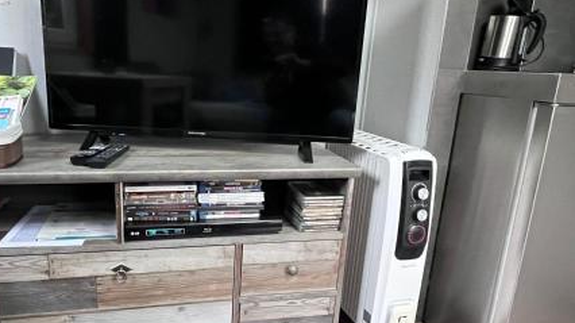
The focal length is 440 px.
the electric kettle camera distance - 1.26 meters
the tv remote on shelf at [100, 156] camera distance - 1.13 meters
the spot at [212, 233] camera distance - 1.17 meters
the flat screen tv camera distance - 1.22 meters
